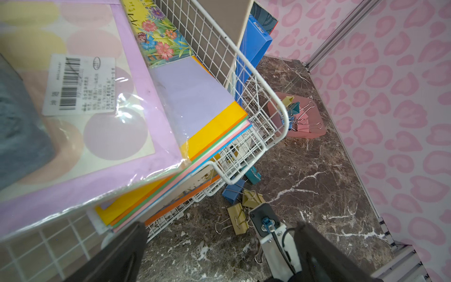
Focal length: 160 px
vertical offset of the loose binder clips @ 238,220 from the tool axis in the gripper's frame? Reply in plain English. The up/down offset of the loose binder clips @ 238,220 from the tool axis, in the gripper's frame, is 19.5 cm down.
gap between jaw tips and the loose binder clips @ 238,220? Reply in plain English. From the fingertips, the distance to the loose binder clips @ 238,220 comes to 25.4 cm.
